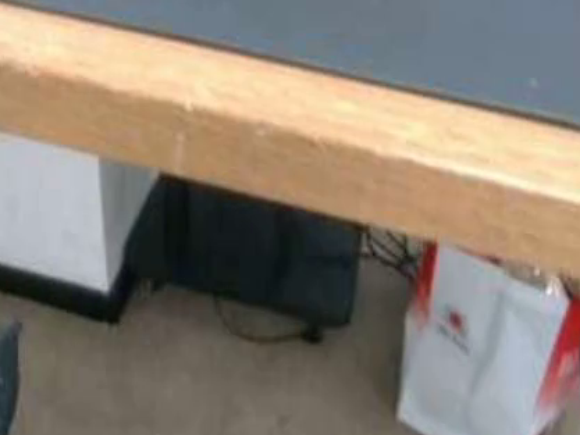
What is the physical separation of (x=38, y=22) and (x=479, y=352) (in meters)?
0.90

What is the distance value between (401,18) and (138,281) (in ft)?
3.64

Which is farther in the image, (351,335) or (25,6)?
(351,335)

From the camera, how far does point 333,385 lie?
3.948 feet

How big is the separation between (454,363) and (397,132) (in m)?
0.92

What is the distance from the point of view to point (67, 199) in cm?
116.4

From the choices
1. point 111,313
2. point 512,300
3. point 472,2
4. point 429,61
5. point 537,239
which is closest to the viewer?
point 537,239

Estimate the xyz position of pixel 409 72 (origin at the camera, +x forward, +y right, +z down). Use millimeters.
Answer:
(238, 40, -36)

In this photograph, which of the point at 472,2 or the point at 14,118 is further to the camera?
the point at 472,2

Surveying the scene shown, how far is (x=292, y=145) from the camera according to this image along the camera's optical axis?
0.21 meters

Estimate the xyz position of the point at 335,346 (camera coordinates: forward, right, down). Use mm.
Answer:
(1265, 84, 185)

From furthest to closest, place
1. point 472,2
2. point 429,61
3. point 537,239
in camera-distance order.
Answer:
point 472,2 → point 429,61 → point 537,239

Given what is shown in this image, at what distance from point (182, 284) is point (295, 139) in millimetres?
1091

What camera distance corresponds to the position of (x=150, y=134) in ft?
0.72

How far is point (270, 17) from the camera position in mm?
256

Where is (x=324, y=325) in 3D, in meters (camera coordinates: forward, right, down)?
(1.267, 0.063, 0.156)

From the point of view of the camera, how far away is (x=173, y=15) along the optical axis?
250 mm

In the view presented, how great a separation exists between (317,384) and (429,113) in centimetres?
101.1

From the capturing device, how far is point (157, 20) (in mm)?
246

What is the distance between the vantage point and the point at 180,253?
1288 millimetres

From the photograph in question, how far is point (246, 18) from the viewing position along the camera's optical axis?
254mm

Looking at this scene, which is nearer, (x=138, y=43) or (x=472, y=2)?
(x=138, y=43)

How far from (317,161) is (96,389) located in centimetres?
100.7
